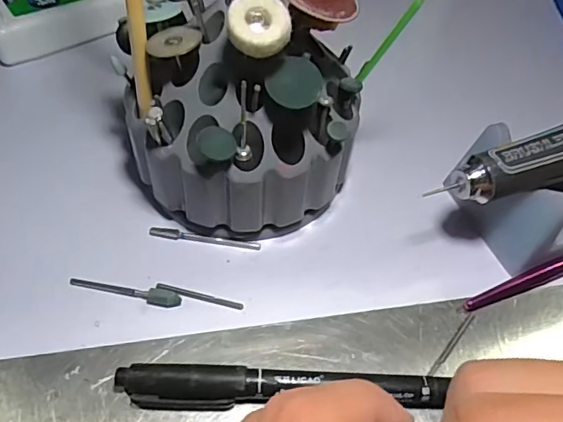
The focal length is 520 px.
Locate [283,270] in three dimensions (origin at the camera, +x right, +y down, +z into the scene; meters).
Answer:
(0.001, 0.026, 0.230)

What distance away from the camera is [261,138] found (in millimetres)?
202

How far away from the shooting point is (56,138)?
0.303 meters

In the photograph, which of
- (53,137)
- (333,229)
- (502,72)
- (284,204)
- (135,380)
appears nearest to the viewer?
(135,380)

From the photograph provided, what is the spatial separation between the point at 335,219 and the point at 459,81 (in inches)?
6.93

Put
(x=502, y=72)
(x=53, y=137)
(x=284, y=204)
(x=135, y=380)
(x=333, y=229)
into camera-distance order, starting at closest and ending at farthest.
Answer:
(x=135, y=380)
(x=284, y=204)
(x=333, y=229)
(x=53, y=137)
(x=502, y=72)

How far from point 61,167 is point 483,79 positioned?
0.280 m

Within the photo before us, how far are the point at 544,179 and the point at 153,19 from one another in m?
0.171

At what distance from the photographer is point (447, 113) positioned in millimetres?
347

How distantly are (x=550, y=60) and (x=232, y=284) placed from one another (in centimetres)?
28.2

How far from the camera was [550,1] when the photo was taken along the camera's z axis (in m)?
0.386

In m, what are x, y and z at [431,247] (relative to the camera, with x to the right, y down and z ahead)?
(0.070, 0.017, 0.242)

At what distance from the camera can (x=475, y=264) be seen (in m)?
0.238

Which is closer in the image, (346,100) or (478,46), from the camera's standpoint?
(346,100)

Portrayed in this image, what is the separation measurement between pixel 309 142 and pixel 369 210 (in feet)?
0.204

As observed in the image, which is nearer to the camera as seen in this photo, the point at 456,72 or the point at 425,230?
the point at 425,230

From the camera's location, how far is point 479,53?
37.4 cm

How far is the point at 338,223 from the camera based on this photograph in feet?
0.816

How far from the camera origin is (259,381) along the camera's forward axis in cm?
18.6

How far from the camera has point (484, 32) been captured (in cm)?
38.0

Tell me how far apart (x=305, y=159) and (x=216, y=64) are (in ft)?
0.165

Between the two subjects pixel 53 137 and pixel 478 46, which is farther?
pixel 478 46

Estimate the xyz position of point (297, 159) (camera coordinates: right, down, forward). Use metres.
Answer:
(0.006, -0.020, 0.207)
